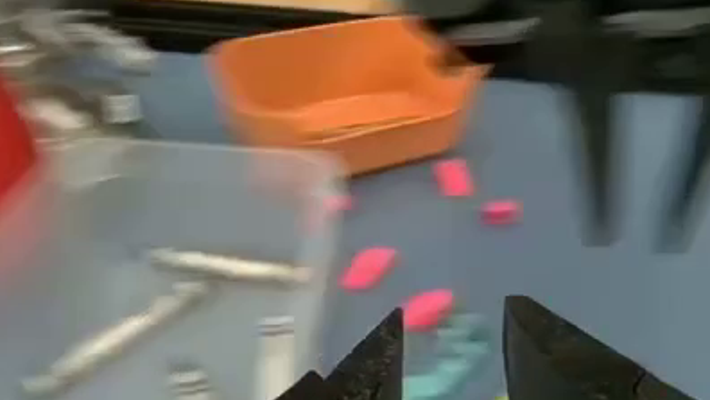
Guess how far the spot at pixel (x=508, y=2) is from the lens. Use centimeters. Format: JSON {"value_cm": 21.7}
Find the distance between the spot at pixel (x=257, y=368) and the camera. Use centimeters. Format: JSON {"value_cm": 24.9}
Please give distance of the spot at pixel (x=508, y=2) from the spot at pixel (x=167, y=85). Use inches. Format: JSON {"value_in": 12.3}
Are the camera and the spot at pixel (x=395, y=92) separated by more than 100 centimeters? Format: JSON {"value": false}
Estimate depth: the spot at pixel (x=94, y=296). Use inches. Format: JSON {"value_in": 11.0}
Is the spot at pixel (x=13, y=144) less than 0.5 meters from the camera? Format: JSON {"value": true}
